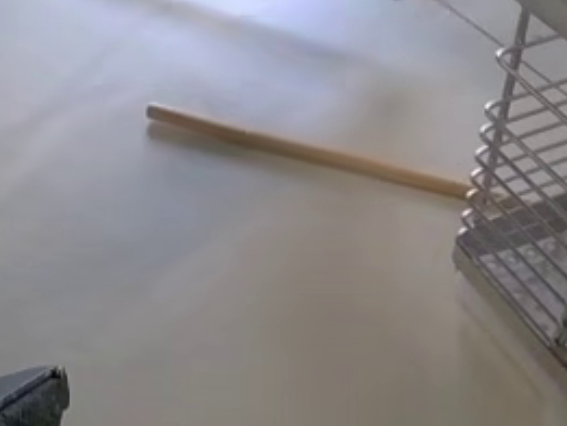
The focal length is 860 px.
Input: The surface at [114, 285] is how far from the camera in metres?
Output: 0.37m
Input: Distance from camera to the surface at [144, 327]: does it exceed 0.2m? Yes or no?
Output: Yes
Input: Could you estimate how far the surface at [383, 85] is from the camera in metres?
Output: 0.49m
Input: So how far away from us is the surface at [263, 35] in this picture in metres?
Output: 0.52m
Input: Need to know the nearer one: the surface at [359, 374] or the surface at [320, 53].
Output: The surface at [359, 374]
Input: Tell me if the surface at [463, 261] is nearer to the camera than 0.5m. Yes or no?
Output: Yes
